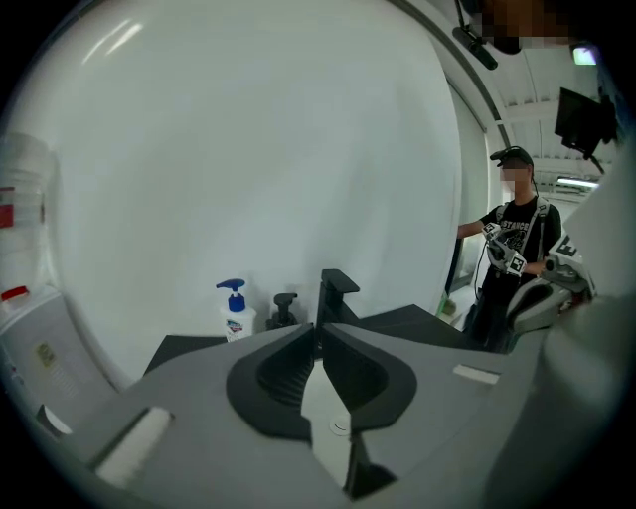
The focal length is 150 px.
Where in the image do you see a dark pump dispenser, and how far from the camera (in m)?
(284, 310), 0.266 m

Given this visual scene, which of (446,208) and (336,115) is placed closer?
(336,115)

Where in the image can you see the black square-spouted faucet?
(336,293)

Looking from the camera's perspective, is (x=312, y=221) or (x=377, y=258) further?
(x=377, y=258)

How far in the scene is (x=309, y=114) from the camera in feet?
0.850

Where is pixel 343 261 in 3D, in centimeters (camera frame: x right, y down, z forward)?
(6.0, 2.2, 36.8)

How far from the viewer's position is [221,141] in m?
0.214

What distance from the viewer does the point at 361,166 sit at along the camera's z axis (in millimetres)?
331

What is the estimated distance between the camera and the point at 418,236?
45.4 centimetres

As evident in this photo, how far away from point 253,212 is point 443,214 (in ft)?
2.194

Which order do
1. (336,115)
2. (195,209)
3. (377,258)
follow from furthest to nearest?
(377,258) > (336,115) > (195,209)

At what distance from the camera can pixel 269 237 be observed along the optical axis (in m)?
0.294

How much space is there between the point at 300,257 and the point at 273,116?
1.009 feet

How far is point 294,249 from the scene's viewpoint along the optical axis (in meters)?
0.319

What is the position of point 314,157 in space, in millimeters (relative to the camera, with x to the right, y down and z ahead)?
(-10, -204, 288)

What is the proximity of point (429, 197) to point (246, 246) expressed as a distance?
58.7 cm

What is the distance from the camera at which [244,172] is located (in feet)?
0.809

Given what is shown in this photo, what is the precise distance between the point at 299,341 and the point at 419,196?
53.7 centimetres

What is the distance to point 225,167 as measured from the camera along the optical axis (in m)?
0.231
